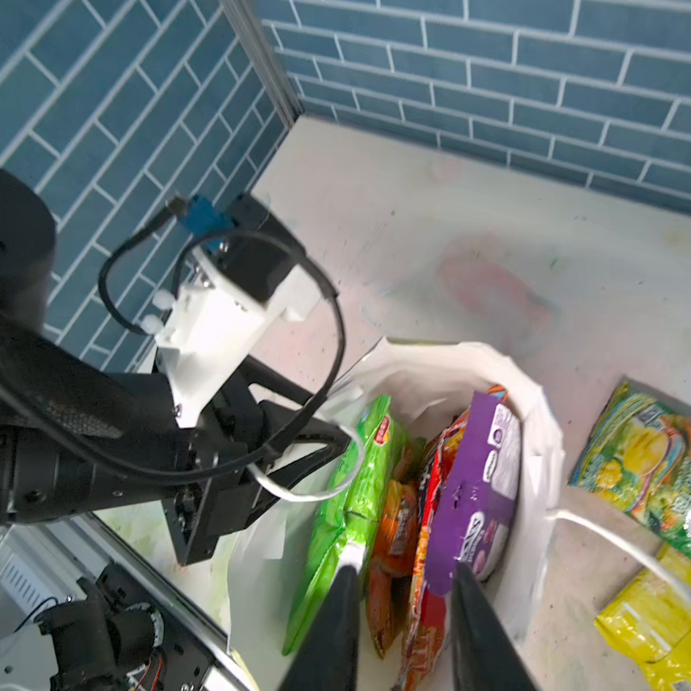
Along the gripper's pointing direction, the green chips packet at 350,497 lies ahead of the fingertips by 15.9 centimeters.
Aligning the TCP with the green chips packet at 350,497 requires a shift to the left.
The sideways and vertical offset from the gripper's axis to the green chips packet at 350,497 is 3.5 centimeters to the left and 13.4 centimeters down.
